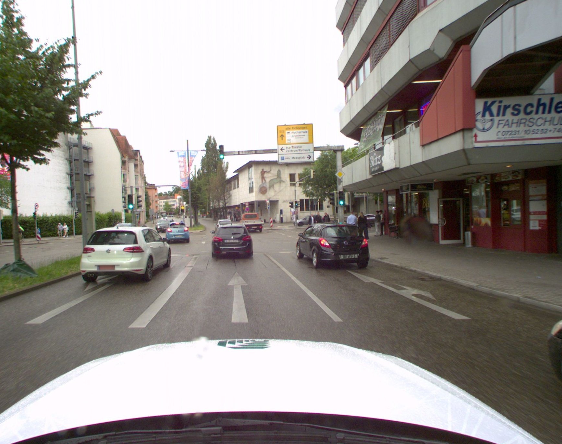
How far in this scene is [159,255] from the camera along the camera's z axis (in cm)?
911

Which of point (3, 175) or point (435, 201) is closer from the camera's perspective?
point (435, 201)

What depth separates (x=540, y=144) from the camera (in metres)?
9.37

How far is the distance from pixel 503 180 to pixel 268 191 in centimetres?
3956

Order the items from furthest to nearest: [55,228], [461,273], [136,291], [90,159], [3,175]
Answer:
[90,159] > [55,228] > [3,175] > [461,273] > [136,291]

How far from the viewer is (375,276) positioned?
8.92 metres

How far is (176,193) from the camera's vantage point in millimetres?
41996

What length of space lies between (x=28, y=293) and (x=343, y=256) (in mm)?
8252

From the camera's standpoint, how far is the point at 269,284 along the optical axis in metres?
7.75

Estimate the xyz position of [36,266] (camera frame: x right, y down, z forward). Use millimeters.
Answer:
(-7332, 1334, 8499)

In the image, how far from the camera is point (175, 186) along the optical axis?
35.8 m

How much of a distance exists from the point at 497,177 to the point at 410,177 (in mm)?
3118

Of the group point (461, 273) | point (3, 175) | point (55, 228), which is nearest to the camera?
point (461, 273)

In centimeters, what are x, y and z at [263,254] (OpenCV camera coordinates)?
(-89, 144, 1397)

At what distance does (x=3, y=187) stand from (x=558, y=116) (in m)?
40.9

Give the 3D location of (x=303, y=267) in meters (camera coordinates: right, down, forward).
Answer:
(0.65, 1.47, 10.43)

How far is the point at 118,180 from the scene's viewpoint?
64.8 metres

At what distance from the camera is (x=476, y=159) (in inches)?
372

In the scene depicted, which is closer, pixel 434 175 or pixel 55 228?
pixel 434 175

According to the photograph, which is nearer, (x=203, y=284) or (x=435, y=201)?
(x=203, y=284)

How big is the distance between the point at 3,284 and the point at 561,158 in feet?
48.7

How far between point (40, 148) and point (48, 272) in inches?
131

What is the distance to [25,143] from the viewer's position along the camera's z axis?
691 centimetres
